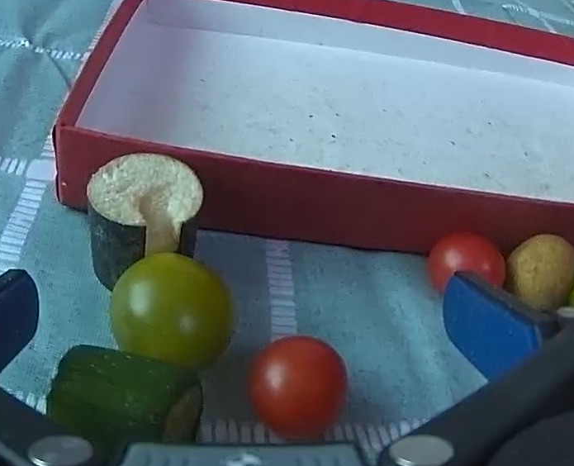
How distant is the red tomato at x=297, y=384 from the upright cucumber chunk at x=144, y=219?
1) 13.1 cm 2) 6.4 cm 3) 3.1 cm
2

Report the depth value at the upright cucumber chunk at x=144, y=219.
1) 27.6 cm 2) 70.1 cm 3) 17.4 cm 4) 44.0 cm
3

If I'm looking through this camera, how far away is the green tomato at x=171, y=310?
1) 9.7 cm 2) 15.4 cm
2

How far into the scene is the shallow red box at x=392, y=215, counting from the camera?
1) 21.1 cm 2) 44.2 cm 3) 30.5 cm 4) 14.6 cm
1

Could you work out the distance between the point at x=396, y=81 and the green tomato at x=171, y=310?
1) 23.1 cm 2) 41.5 cm
1

Say the depth of the point at x=244, y=401.
1) 16.7 cm 2) 31.1 cm 3) 9.0 cm
1

How far is the red tomato at x=297, y=384 from where the picture was taken?
1) 8.4 cm 2) 15.3 cm
2

Could you check if the point at x=116, y=201 is closer to the camera than 8 cm?
1) No 2) Yes
1

